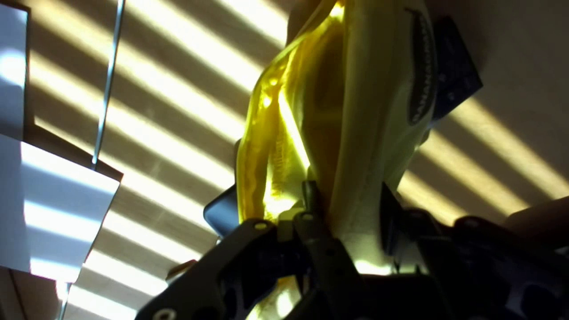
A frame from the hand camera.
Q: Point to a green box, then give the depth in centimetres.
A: No green box in view, so I can't say.
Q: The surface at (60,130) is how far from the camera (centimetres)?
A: about 18.3 centimetres
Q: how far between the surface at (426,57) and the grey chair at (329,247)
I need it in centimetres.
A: I'd need a view that shows the grey chair, and this one doesn't.
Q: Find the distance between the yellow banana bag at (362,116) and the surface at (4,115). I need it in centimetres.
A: about 18.8 centimetres
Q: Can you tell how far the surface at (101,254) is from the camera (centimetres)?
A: about 21.0 centimetres
